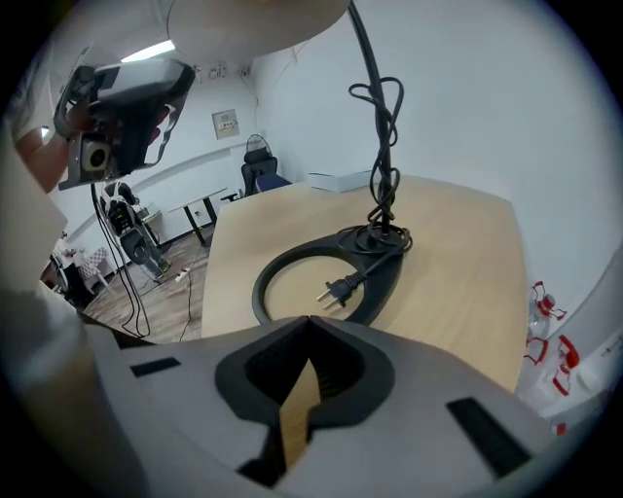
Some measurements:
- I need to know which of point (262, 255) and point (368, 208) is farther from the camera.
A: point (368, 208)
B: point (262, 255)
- A
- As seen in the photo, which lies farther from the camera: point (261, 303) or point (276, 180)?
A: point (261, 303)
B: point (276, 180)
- B
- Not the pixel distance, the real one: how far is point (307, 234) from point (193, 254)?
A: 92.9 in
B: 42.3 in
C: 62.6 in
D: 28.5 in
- A
